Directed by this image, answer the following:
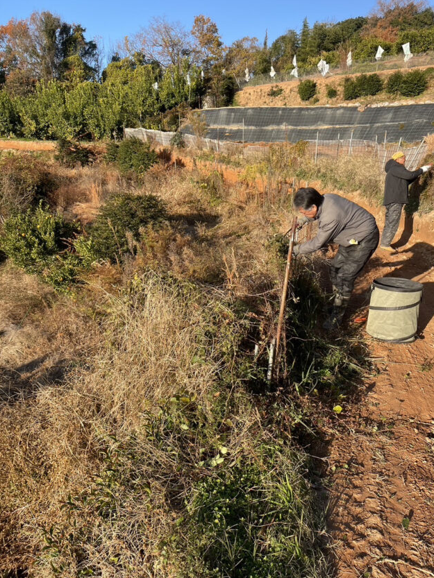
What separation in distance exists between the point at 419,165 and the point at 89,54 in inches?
1878

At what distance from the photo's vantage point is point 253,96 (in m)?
32.5

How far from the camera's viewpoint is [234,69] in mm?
37295

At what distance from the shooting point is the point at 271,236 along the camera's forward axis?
4265 mm

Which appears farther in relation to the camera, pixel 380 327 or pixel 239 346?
pixel 380 327

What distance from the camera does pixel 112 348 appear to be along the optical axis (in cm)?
293

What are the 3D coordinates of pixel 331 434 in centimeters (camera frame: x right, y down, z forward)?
(90, 115, 276)

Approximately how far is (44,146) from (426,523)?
72.3 feet

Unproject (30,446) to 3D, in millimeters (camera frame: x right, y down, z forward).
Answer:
(-1338, 1129, 2495)

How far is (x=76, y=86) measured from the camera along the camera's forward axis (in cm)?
3147

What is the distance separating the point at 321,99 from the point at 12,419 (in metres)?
31.7

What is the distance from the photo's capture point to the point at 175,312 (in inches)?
114

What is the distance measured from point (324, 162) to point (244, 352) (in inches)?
407

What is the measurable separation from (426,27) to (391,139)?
24565 mm

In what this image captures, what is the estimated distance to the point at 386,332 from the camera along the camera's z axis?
3.57m

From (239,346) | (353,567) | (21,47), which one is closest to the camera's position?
(353,567)

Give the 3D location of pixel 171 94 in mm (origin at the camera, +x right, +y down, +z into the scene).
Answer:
(-3784, -16050, 28828)

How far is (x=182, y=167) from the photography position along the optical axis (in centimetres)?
1228

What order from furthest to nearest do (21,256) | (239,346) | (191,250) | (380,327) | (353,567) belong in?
(21,256)
(191,250)
(380,327)
(239,346)
(353,567)

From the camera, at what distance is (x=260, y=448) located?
230 cm

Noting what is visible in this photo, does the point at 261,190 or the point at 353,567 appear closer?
the point at 353,567

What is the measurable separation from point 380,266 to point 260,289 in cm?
312
